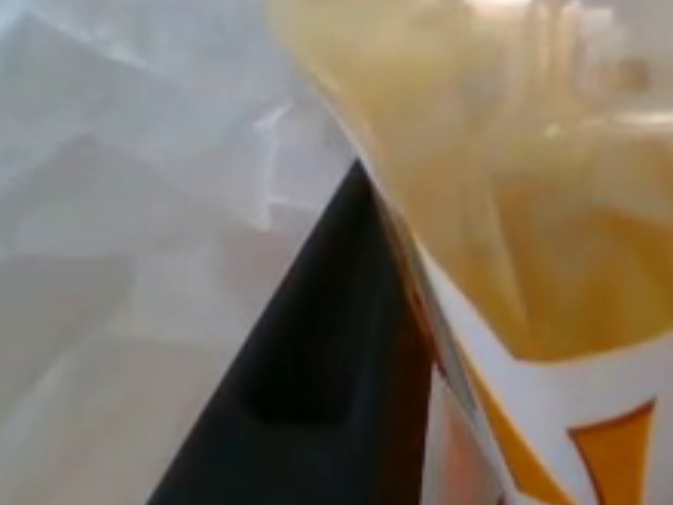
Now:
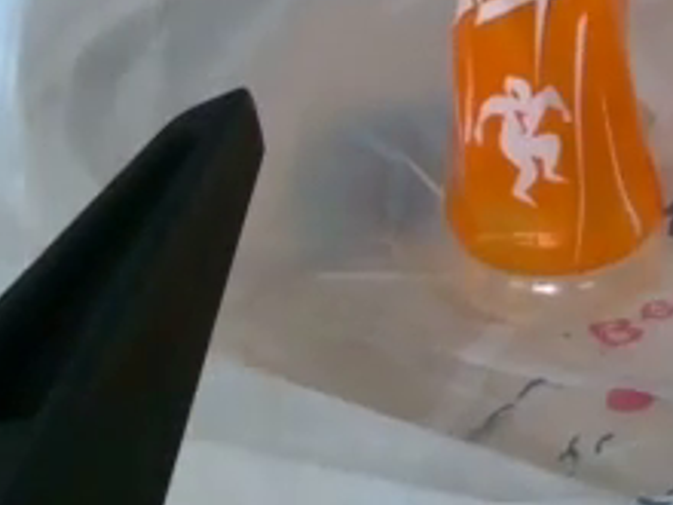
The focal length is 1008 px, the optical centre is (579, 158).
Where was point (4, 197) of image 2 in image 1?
out of view
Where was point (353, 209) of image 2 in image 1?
out of view
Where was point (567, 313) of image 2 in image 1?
out of view
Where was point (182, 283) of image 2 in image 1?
on the gripper
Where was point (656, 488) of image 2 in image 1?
out of view
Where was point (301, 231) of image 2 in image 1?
out of view
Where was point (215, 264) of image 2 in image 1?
on the gripper
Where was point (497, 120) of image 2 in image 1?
out of view
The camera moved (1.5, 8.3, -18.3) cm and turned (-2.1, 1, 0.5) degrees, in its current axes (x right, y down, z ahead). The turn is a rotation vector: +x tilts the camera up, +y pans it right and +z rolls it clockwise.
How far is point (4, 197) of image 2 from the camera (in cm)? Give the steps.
In image 1: out of view, so can't triangulate
Estimated depth ~ 21.2 cm
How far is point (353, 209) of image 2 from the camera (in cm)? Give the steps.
In image 1: out of view, so can't triangulate
Estimated depth ~ 33.8 cm
